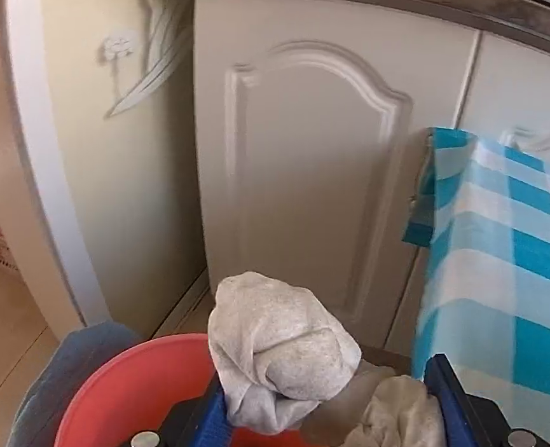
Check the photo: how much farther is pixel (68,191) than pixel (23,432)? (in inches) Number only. 9.6
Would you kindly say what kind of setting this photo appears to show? Indoors, beside white cabinets
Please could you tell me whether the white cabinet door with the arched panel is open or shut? It is shut
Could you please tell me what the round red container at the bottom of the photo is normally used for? It is normally used for holding or carrying things, such as water or laundry.
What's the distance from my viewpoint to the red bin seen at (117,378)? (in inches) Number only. 10.9
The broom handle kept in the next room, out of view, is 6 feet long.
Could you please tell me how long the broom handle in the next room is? The broom handle in the next room is 6 feet long.
